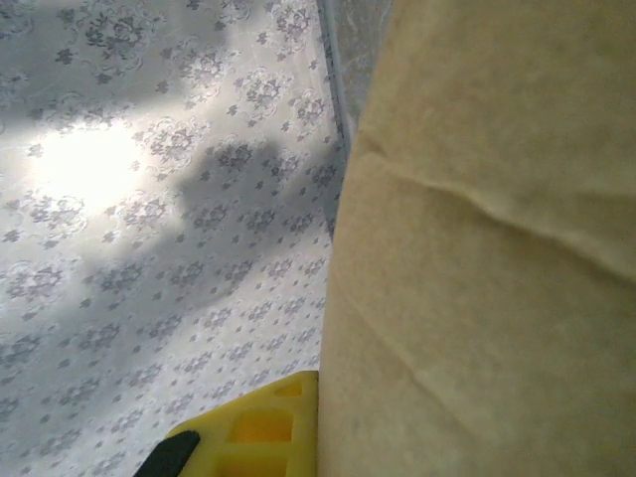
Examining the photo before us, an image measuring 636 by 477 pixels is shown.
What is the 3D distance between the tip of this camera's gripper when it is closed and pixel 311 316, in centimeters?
72.6

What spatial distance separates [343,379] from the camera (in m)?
0.069

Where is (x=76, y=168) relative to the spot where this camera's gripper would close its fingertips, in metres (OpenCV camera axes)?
(-0.238, -0.104, 0.281)

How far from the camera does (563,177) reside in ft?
0.165

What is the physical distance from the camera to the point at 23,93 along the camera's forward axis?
0.321 meters

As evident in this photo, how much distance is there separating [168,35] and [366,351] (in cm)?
40.7

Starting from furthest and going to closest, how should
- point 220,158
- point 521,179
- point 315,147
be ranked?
1. point 315,147
2. point 220,158
3. point 521,179

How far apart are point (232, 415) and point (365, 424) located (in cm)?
2.5

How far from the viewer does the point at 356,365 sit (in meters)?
0.067

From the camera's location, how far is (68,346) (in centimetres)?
46.0

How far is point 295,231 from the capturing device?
0.643 m

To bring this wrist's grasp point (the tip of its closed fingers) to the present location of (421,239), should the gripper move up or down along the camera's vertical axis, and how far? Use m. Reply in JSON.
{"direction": "up", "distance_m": 0.035}

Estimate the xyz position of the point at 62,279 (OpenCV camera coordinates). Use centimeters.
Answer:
(-27.9, 4.4, 41.7)

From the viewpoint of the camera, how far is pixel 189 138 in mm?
439

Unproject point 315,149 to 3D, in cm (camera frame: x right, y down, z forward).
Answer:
(-0.6, -13.4, 58.3)

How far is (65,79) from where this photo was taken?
33.5cm

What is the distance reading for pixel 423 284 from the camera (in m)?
0.061

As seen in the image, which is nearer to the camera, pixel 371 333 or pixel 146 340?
pixel 371 333

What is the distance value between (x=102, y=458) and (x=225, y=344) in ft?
0.798

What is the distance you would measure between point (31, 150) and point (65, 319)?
0.200 meters

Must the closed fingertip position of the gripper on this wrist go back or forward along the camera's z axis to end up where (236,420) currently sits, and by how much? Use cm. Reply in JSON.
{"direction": "back", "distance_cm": 2.3}

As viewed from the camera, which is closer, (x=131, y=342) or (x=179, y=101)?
(x=179, y=101)

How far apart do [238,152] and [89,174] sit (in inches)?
6.75

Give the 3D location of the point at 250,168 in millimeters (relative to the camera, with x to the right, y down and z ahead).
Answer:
(-91, -94, 518)

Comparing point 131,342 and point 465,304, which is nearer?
point 465,304

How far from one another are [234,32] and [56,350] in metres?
0.416

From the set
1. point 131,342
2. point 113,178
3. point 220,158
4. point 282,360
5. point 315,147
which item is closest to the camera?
point 113,178
